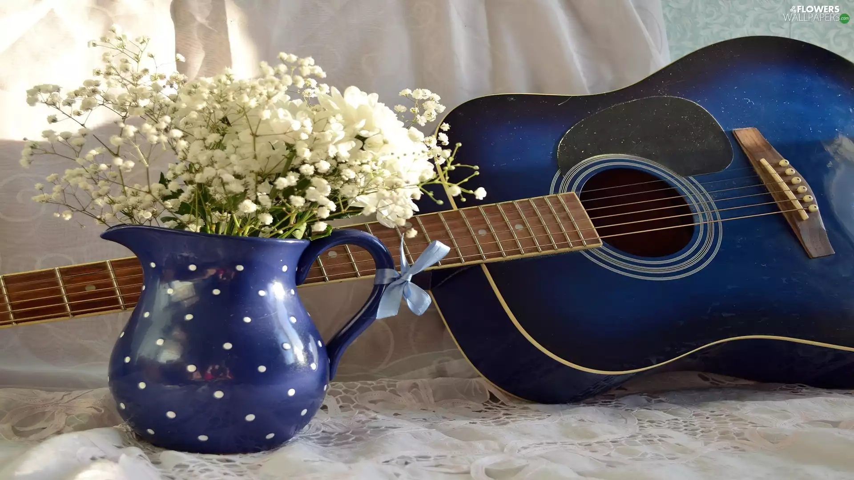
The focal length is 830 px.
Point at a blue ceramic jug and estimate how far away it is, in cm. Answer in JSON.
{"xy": [226, 338], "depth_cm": 51.2}
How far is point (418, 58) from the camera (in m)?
0.832
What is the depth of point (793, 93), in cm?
75.1
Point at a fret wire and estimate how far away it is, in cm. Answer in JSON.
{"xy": [572, 218], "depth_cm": 67.0}
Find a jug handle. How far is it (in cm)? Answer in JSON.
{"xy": [372, 300], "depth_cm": 57.5}
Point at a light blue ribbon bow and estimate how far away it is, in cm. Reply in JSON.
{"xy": [405, 282], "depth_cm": 57.6}
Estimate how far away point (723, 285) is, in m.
0.670
